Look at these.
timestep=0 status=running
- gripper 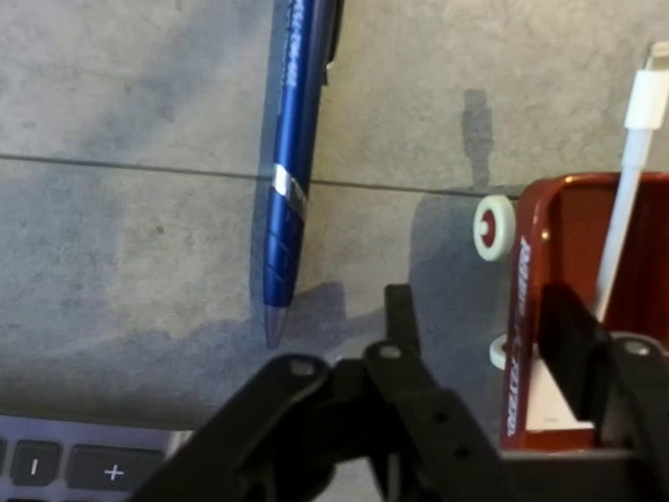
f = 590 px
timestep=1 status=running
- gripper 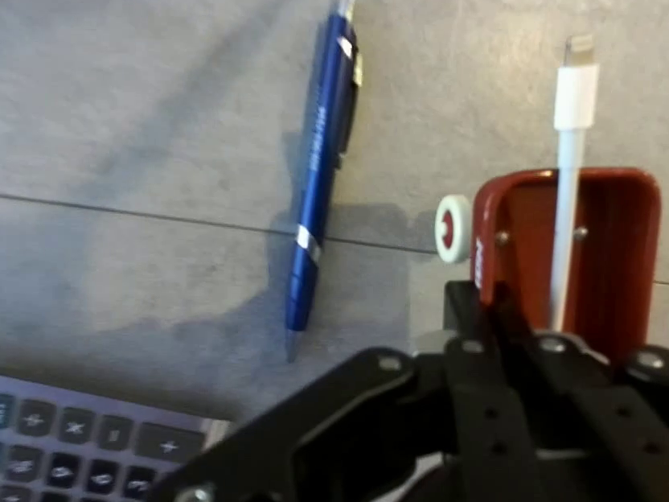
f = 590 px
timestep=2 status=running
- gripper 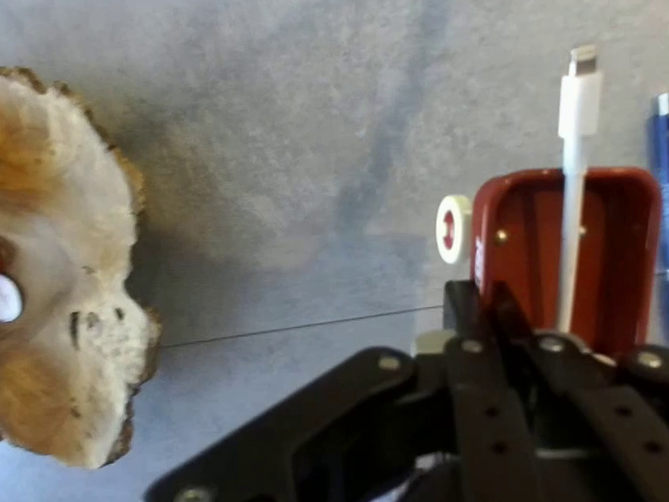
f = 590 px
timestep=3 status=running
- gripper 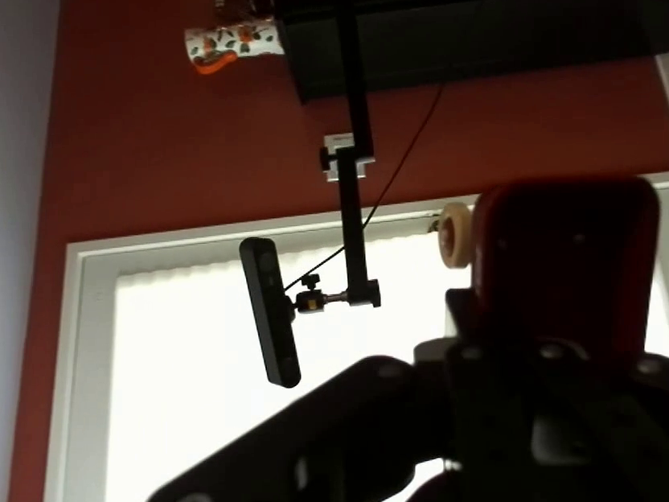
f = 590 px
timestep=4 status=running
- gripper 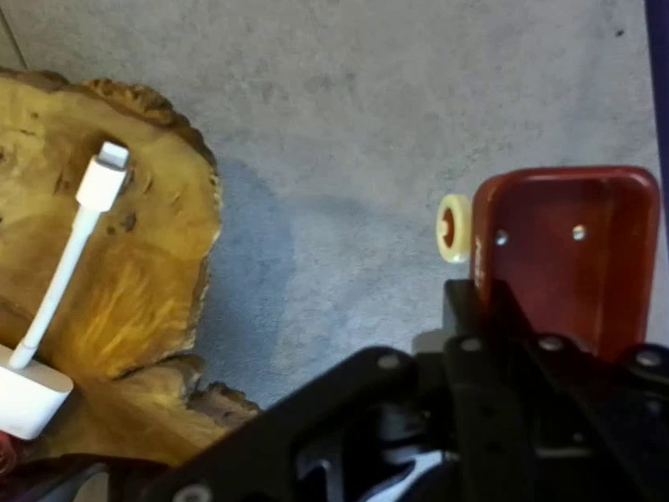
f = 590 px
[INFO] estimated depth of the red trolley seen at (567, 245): 6.2 in
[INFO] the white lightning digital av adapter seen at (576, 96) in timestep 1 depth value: 5.5 in
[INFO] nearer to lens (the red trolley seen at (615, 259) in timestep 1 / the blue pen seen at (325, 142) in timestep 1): The red trolley
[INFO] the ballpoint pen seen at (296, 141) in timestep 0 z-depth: 6.5 in
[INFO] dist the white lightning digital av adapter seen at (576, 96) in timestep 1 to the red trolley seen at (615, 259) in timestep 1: 2.0 in
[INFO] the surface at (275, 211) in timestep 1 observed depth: 9.3 in
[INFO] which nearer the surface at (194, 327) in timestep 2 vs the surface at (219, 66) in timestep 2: The surface at (219, 66) in timestep 2
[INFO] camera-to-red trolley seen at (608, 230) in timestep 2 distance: 6.6 in
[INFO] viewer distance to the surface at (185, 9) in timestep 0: 6.3 in
